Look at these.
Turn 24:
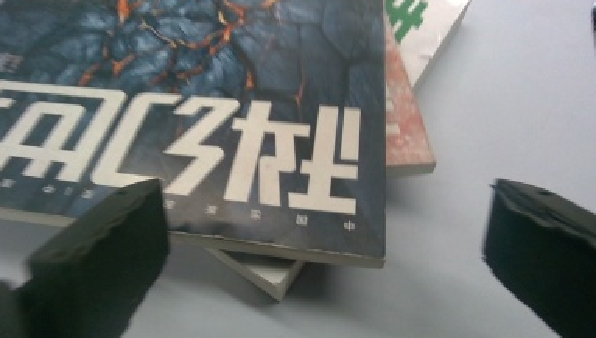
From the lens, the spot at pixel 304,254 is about three inches away.
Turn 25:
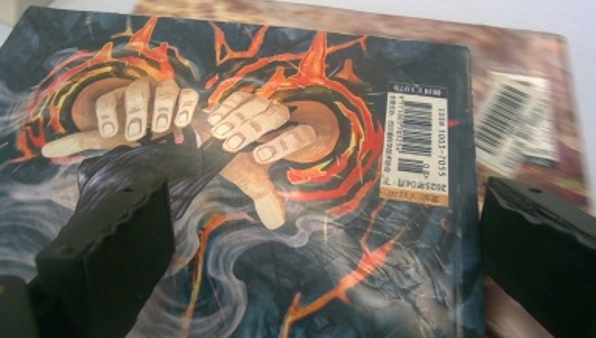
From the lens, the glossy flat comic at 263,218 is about three inches away.
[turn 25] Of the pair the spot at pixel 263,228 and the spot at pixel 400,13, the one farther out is the spot at pixel 400,13.
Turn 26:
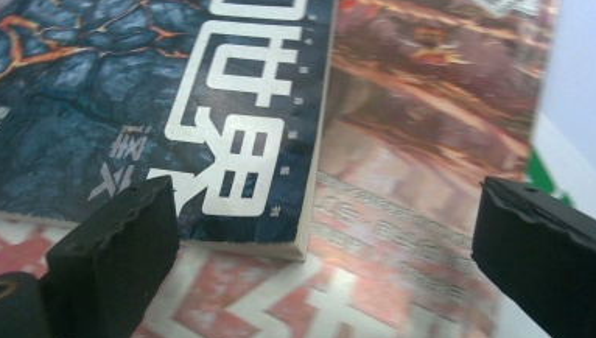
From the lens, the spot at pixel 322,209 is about four inches away.
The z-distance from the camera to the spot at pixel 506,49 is six inches.
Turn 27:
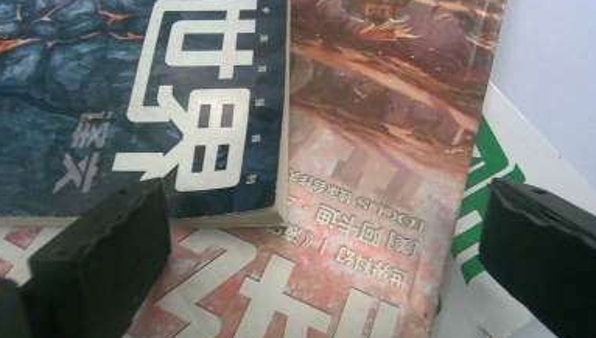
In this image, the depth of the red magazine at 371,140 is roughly five inches.
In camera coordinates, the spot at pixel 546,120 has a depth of six inches.
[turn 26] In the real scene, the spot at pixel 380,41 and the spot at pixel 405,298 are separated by four inches, point to point.
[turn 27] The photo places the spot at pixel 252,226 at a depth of four inches.
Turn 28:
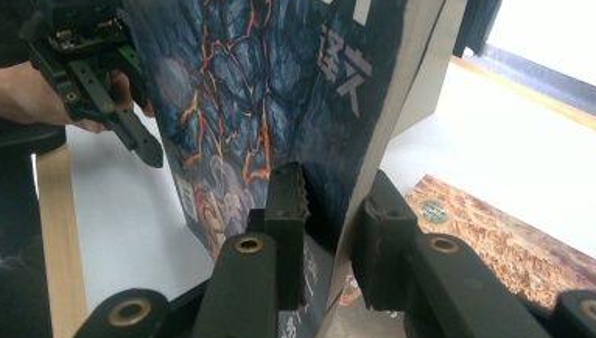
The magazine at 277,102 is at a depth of four inches.
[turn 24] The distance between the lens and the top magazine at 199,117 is four inches.
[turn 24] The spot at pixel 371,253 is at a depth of three inches.
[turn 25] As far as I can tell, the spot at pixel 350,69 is four inches from the camera.
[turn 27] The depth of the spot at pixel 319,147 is five inches.
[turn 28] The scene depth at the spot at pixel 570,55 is fifty-nine inches.
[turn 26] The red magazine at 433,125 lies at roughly five inches from the camera.
